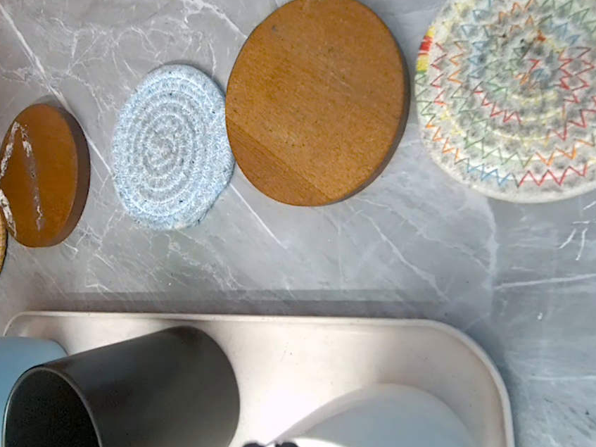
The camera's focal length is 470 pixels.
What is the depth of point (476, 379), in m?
0.213
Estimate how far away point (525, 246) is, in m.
0.211
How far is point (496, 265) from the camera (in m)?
0.217
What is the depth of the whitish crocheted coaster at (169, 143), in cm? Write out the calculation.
True size ≈ 10.4 cm
Edge pixels: (157, 68), (182, 226)
Apparent size = √((182 - 157)² + (226 - 68)²) = 160 px
Depth = focal length × true size / apparent size = 470 × 10.4 / 160 = 30.6 cm
